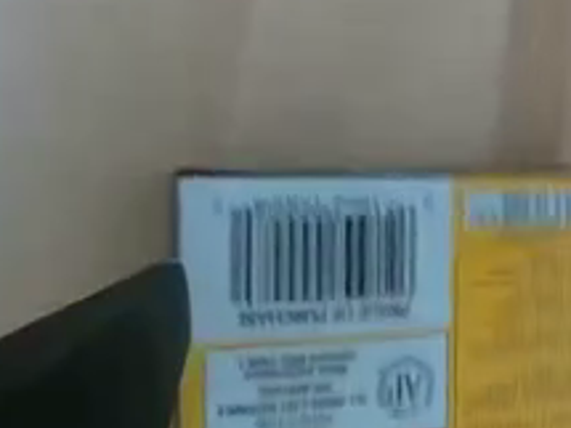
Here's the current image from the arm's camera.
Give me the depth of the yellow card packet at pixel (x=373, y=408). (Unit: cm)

Depth: 13.3 centimetres.

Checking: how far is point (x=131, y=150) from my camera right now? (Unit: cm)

About 13.3 centimetres from the camera.

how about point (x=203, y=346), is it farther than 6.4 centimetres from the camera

Yes.

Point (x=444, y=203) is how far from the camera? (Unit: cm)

Estimated at 13.3 centimetres.

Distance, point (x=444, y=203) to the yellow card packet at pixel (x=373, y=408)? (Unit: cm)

I get 3.3 centimetres.

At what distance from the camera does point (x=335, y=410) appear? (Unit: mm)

Its depth is about 132 millimetres.

